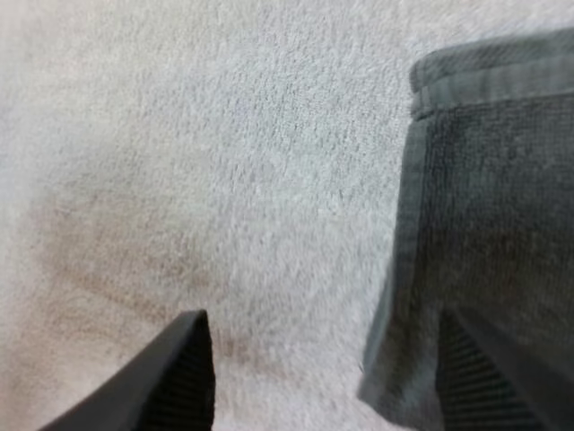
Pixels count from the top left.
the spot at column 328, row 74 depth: 10.6 in.
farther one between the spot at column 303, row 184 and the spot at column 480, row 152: The spot at column 303, row 184.
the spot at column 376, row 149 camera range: 9.8 in.
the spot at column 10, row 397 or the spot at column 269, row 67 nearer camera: The spot at column 269, row 67.
